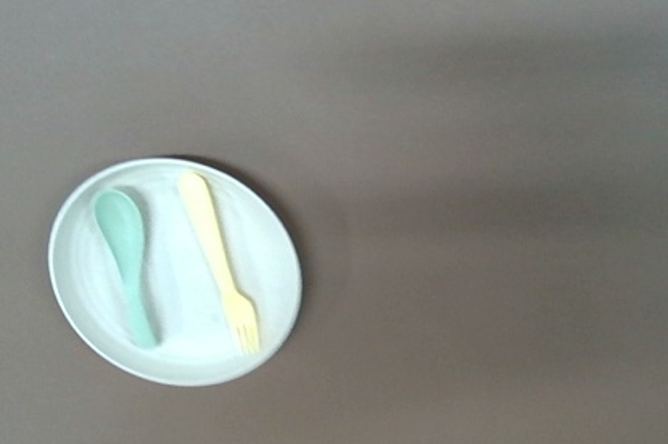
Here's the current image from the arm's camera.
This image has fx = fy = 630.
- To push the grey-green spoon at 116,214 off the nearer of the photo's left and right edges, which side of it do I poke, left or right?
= right
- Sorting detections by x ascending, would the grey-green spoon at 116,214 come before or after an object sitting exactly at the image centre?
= before
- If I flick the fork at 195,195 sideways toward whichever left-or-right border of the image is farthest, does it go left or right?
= right
